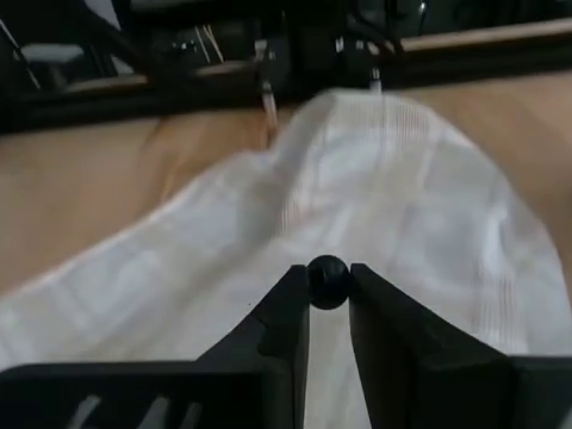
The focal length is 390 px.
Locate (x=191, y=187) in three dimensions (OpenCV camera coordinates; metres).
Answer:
(-0.068, -0.019, 0.280)

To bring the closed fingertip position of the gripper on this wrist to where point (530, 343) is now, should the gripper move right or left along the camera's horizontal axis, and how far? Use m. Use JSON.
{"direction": "right", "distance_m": 0.081}

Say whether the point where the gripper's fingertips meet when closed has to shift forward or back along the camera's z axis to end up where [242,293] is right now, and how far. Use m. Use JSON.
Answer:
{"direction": "forward", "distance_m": 0.063}

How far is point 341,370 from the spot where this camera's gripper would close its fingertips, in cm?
4.6

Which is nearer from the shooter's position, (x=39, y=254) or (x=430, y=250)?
(x=430, y=250)

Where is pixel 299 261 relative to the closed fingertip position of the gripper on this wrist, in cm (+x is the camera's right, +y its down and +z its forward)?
(-0.7, 0.3, 7.4)

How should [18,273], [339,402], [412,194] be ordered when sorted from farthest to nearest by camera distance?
1. [18,273]
2. [412,194]
3. [339,402]

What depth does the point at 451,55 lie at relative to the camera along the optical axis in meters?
0.423

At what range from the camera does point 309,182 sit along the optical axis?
8.85 inches

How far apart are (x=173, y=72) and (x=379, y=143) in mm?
262

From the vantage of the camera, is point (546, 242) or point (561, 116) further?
point (561, 116)

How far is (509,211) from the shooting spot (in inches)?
7.77

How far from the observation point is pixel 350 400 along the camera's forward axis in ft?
0.417

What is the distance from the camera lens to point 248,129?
1.226ft

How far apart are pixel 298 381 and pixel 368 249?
125 millimetres

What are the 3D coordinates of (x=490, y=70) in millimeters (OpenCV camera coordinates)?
(211, -148, 393)

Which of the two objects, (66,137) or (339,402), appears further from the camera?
(66,137)

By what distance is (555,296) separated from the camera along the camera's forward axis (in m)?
0.167

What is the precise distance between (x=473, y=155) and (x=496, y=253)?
0.277 ft

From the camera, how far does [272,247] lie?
19.2 centimetres

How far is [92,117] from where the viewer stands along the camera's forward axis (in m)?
0.430

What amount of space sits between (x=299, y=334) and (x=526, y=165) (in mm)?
264

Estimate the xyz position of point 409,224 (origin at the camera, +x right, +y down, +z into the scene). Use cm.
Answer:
(6.2, 0.5, 19.4)

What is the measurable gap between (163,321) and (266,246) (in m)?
0.059

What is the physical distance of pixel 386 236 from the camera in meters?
0.191

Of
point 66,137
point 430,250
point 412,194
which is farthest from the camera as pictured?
point 66,137

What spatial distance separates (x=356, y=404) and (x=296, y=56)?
347mm
